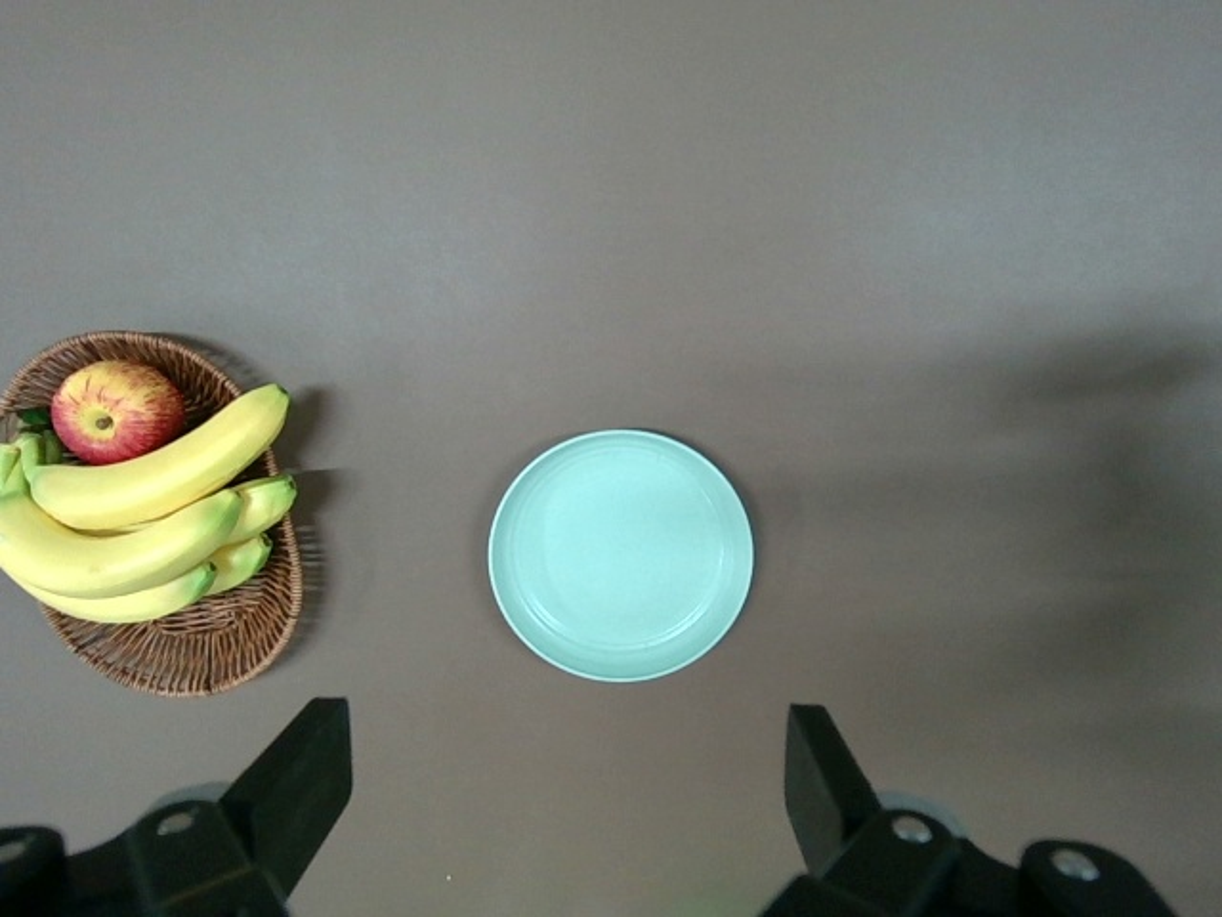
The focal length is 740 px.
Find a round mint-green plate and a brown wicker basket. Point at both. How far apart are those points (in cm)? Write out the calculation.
Round mint-green plate: at (621, 554), depth ≈ 57.7 cm
Brown wicker basket: at (214, 644), depth ≈ 58.3 cm
Gap across the image ≈ 33.0 cm
Depth gap = 58.3 − 57.7 = 0.6 cm
Straight-line distance = √(gap across the image² + depth gap²) = √(33.0² + 0.6²) = 33.0 cm
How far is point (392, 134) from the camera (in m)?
0.517
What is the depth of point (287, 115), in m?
0.514
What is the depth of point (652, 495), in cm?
56.8
